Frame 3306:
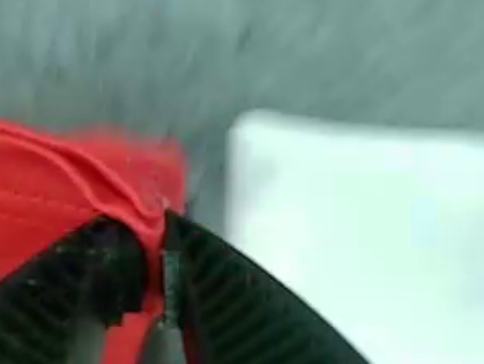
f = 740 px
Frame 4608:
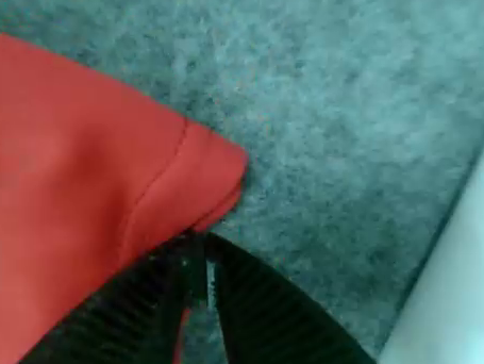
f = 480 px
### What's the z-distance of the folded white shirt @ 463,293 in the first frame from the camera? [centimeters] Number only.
22.8

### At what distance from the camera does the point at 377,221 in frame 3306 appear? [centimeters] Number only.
22.5

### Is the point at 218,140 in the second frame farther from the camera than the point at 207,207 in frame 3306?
no

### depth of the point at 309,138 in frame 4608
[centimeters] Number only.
11.4

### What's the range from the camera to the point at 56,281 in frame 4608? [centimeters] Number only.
11.5

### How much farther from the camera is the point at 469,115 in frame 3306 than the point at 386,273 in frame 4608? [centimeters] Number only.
12.5

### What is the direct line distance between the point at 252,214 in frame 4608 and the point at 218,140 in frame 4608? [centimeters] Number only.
2.2

